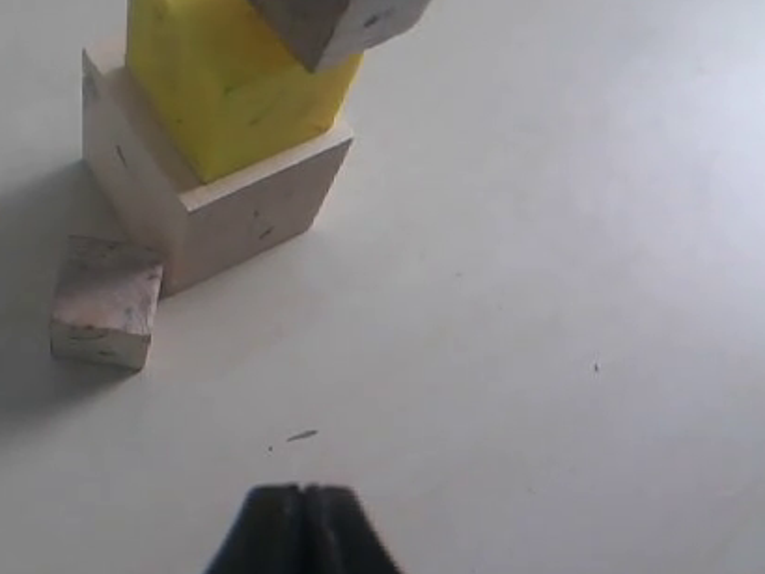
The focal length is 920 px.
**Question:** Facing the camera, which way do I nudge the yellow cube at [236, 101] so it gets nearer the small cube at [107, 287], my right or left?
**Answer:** right

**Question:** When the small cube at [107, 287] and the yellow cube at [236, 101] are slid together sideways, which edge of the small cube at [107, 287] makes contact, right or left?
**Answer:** right

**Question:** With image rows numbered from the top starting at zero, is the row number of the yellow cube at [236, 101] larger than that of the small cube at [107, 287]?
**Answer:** no

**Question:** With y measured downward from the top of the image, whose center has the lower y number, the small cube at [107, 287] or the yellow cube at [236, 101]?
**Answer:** the yellow cube

